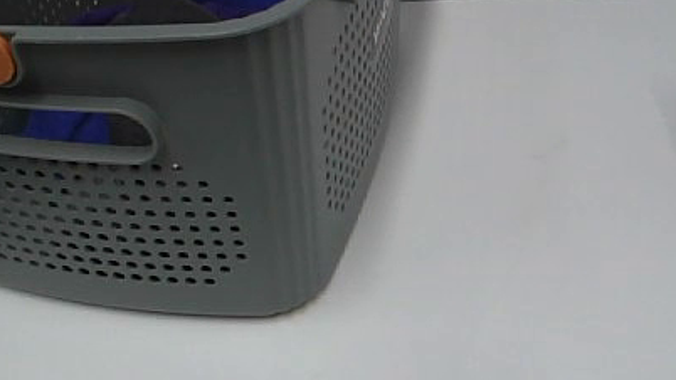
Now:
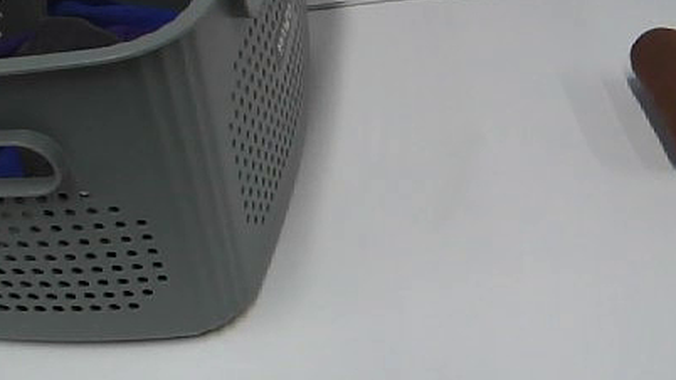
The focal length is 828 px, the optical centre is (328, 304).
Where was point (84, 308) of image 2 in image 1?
[162, 279]
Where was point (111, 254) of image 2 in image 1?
[195, 229]
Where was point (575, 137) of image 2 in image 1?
[666, 150]
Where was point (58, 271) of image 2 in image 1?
[141, 240]
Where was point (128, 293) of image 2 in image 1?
[206, 268]
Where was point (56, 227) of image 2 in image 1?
[145, 197]
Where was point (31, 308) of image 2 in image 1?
[110, 274]
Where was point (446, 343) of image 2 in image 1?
[517, 348]
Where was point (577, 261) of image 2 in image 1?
[659, 277]
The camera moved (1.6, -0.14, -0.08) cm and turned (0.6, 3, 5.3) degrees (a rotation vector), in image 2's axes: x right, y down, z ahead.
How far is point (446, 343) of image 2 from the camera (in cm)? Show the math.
Same point in image 1: (517, 348)
Lens distortion: small
Corrected for the turn = (517, 348) rotated by (-0.6, -3, -5.3) degrees = (476, 341)
Disparity in x = 476 - 446 = 30 px
Pixels from centre = 476 - 328 = 148 px
Depth = (focal length * move right - pixels from centre * move ahead) / disparity = (828 * 1.6 - 148 * (-0.08)) / 30 = (1324.8 - (-11.84)) / 30 = 1336.64 / 30 = 44.6 cm
